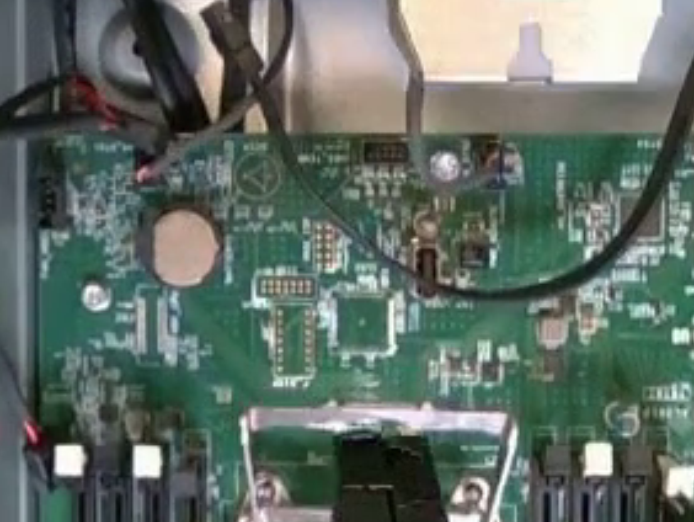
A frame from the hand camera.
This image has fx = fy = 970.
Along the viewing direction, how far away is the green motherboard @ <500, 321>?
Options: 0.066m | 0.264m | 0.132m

0.264m

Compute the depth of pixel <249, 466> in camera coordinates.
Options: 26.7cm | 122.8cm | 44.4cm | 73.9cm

26.7cm

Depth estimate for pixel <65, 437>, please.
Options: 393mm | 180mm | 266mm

266mm

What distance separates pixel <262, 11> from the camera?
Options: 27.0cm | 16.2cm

27.0cm

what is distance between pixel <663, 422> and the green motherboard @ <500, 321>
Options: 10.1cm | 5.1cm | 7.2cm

5.1cm

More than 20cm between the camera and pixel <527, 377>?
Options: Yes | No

Yes

